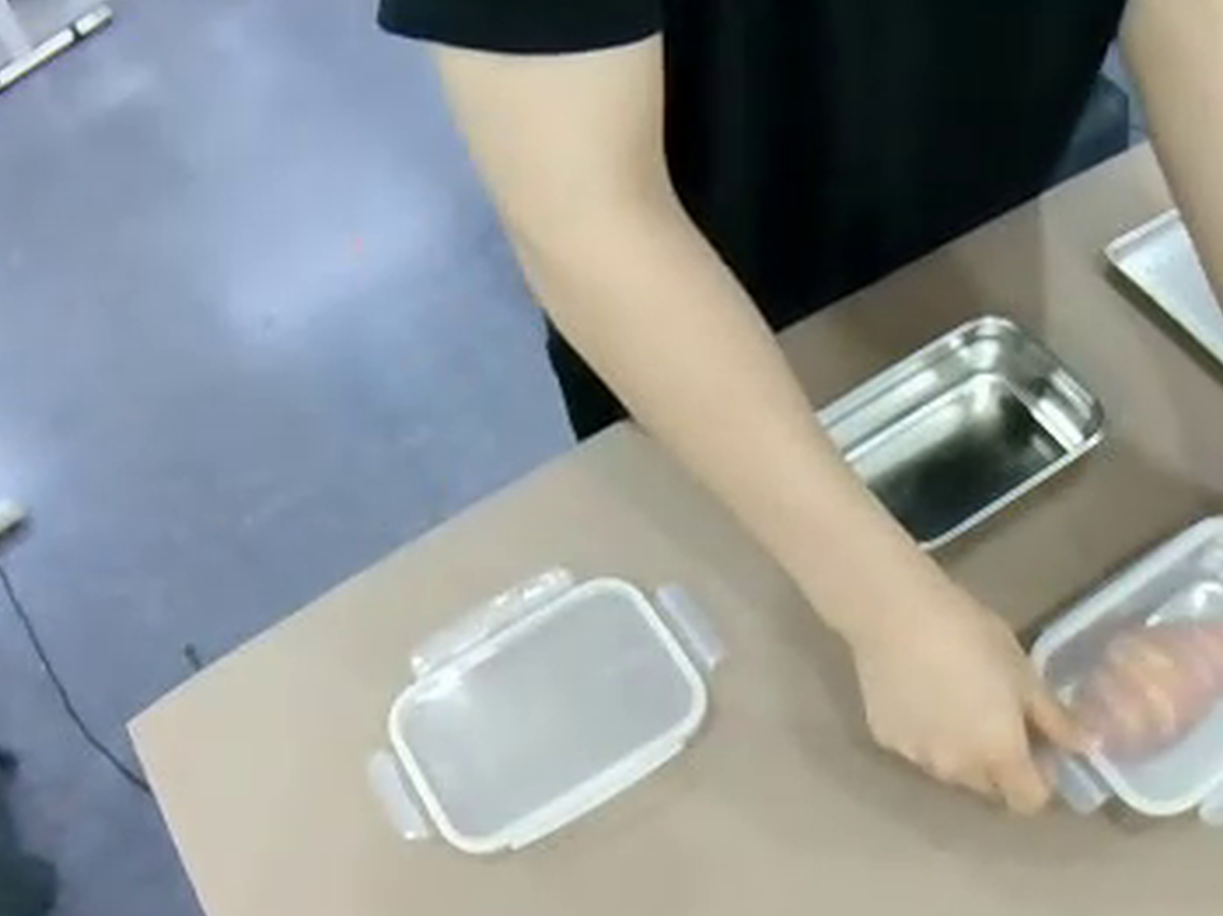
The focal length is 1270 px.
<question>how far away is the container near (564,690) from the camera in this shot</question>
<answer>Approx. 79.5 centimeters.</answer>
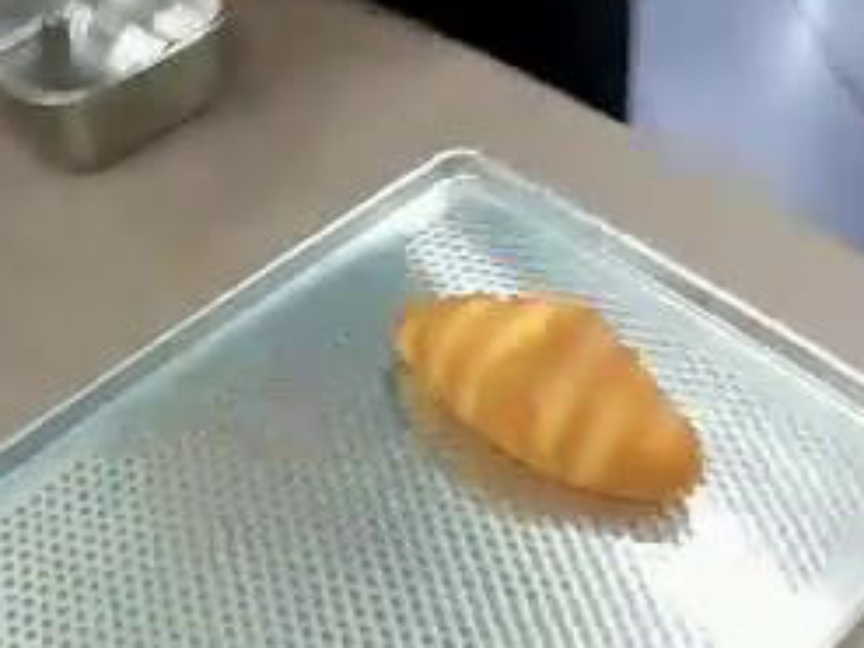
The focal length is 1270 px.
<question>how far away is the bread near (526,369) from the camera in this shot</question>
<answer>Approx. 48.1 centimeters.</answer>
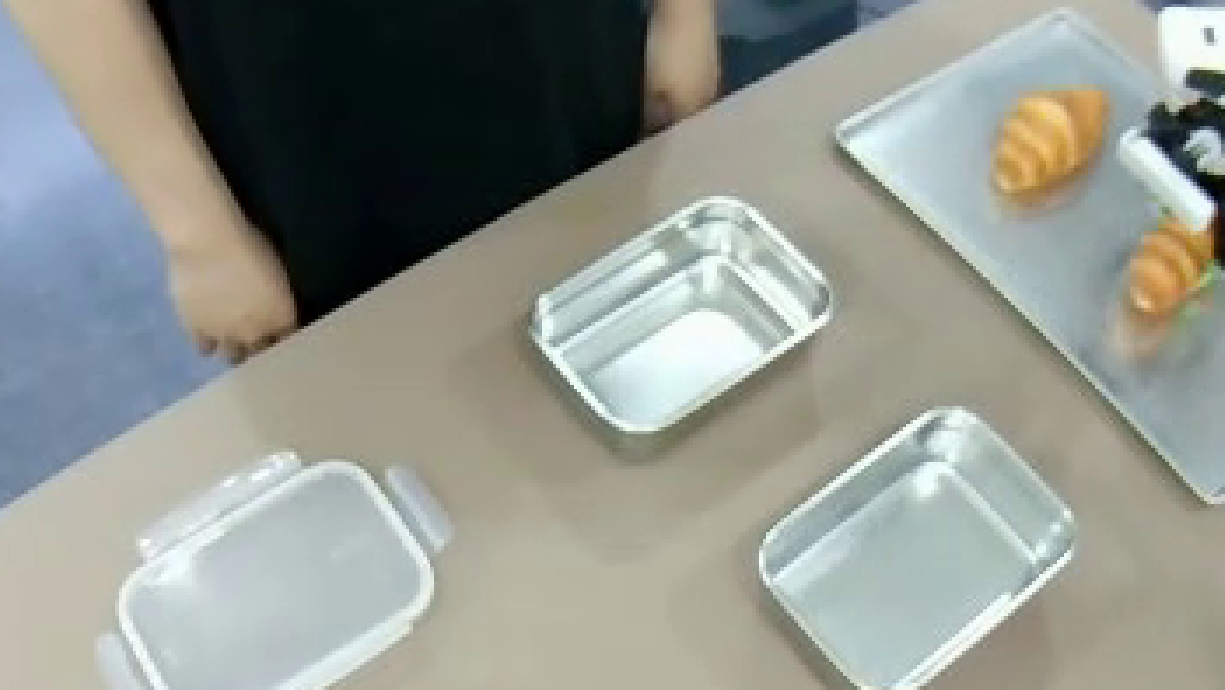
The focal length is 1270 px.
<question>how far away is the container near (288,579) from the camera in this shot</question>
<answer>Approx. 79.1 centimeters.</answer>
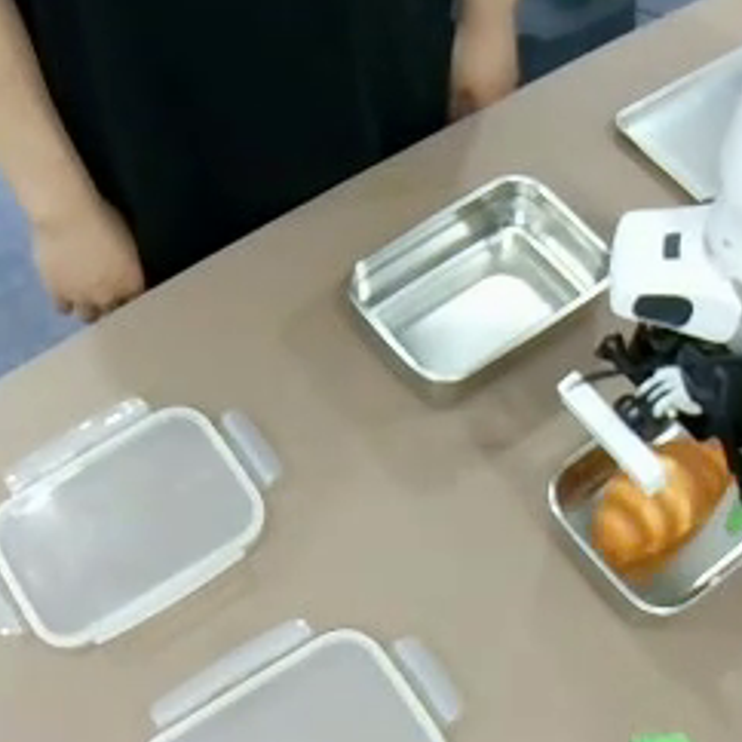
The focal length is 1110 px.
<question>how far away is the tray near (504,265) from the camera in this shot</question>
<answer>Approx. 87.9 centimeters.</answer>
